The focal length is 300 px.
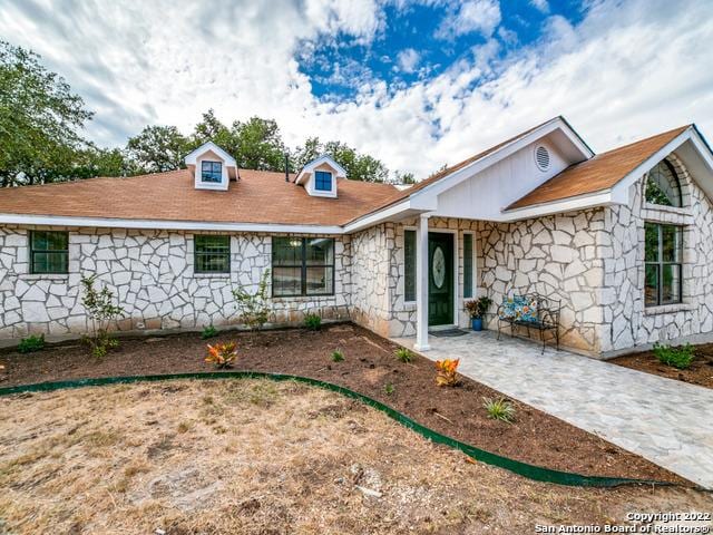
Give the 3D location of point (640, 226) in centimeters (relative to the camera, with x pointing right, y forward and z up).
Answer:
(580, 612, 83)

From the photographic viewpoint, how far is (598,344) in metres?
5.54

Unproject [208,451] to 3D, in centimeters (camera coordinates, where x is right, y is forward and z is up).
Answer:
(-144, 292, -180)

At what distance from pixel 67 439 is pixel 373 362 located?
4010 millimetres

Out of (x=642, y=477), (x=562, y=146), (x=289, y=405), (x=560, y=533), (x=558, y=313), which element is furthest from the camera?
(x=562, y=146)

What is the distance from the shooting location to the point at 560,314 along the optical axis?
6.20m

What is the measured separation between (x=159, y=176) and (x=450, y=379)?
1100 cm

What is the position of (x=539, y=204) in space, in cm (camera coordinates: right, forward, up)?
(376, 614, 129)

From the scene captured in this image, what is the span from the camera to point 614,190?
496cm

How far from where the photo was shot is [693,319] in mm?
6891

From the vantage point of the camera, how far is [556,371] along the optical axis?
193 inches

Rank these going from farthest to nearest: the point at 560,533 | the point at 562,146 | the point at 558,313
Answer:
the point at 562,146 → the point at 558,313 → the point at 560,533

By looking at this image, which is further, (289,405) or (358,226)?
(358,226)

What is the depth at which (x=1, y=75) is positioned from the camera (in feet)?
25.3

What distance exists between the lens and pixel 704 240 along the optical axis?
7156 millimetres

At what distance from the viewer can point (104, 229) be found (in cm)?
728

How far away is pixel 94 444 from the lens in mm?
3051

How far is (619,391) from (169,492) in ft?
17.8

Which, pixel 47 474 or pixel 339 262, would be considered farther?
pixel 339 262

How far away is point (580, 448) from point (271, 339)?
6.08 metres

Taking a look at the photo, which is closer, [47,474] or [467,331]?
[47,474]

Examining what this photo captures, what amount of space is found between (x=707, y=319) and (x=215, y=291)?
40.3 feet

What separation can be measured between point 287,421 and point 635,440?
3.62 m
